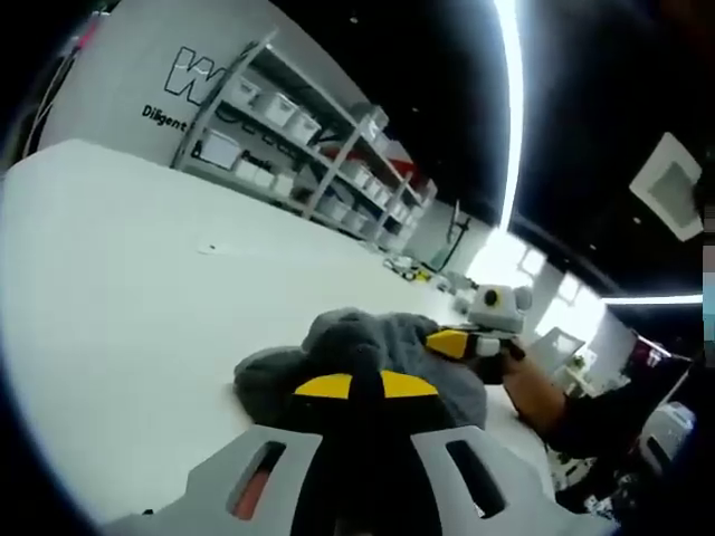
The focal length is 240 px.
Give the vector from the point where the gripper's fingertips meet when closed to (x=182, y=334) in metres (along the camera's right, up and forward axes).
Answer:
(-0.142, -0.004, 0.022)

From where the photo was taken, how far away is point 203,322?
6.97 inches

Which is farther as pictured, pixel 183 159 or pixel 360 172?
pixel 360 172

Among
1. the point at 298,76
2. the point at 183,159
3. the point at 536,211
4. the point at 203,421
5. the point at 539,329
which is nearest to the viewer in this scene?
the point at 203,421

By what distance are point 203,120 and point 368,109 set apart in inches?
78.29

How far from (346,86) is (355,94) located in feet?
0.72

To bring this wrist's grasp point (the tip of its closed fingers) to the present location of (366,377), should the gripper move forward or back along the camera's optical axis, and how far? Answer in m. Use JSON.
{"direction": "back", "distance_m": 0.028}

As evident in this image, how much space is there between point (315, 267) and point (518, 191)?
457.1cm

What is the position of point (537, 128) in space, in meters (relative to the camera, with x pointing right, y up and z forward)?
(2.118, 1.661, 1.881)

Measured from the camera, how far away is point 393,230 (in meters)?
5.10

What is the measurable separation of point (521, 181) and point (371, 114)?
2.80m

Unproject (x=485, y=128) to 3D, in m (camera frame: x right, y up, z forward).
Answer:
(1.727, 1.927, 2.562)

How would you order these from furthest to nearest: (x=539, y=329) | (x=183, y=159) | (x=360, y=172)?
(x=539, y=329), (x=360, y=172), (x=183, y=159)

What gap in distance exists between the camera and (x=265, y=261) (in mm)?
394

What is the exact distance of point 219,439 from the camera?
93mm

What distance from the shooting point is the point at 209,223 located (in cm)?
39.3

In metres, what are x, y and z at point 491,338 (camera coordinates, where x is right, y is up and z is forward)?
(0.151, -0.083, 0.238)

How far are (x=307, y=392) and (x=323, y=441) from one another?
27 mm

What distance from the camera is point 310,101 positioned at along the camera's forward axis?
2.12 metres

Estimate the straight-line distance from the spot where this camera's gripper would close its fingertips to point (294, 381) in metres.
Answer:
0.04

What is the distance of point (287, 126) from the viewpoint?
1.84 meters

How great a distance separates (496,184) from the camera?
3856mm

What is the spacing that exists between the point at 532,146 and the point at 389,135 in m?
2.55

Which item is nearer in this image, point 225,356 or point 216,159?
point 225,356

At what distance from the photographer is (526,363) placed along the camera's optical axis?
27.4cm

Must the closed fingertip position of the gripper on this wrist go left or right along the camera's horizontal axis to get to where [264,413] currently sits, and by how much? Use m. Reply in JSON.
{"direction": "left", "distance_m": 0.057}
